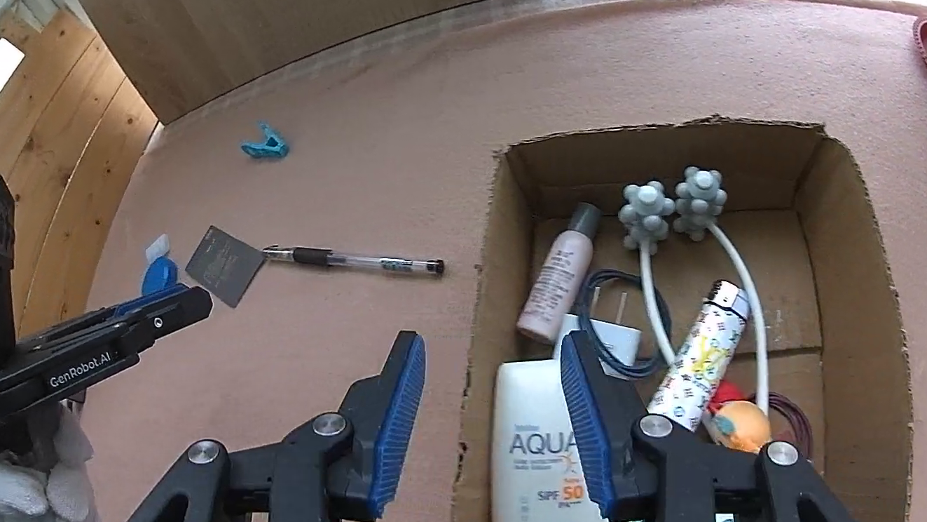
[request] For my lab report, what is the width of the pale pink bottle at (553, 294) in millimeters?
[reply] 20 millimeters
[request] how far away is the pale pink bottle at (553, 294) from the camera in this shot
[millimeters]
[reply] 195 millimeters
[request] Looking at this photo, what's the depth of the black card tag at (222, 262) in millimeters?
[reply] 310 millimeters
